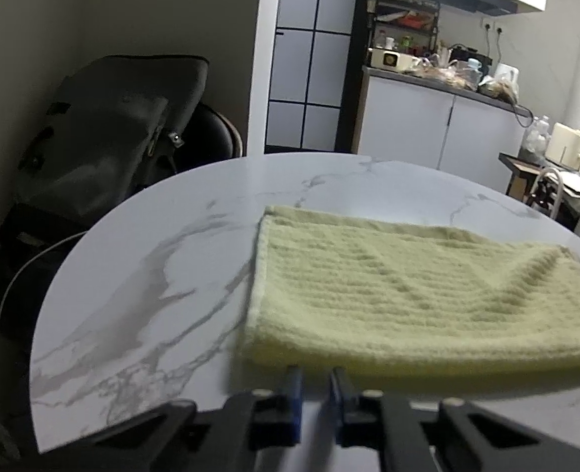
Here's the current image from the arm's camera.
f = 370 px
The camera sees the folded towel located at (422, 296) at a depth of 0.234 meters.
For the surface at (376, 245) versus the surface at (525, 79), the deeper object is the surface at (525, 79).
As far as I can tell, the surface at (526, 60) is 2.007 meters from the camera.
From the camera's viewpoint, the closer of the surface at (236, 263) and the surface at (486, 331) is the surface at (486, 331).
